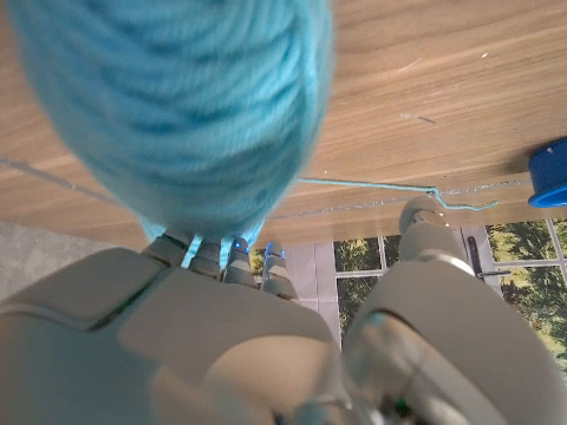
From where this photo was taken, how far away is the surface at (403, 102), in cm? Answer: Approximately 15.9cm.
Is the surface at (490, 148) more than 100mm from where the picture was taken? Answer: Yes.
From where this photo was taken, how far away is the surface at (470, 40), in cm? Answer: Approximately 12.4cm.
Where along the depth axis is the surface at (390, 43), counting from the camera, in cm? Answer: Approximately 12.2cm.
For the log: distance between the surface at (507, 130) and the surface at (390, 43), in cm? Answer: Approximately 13.9cm.
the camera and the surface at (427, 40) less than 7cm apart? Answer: No.
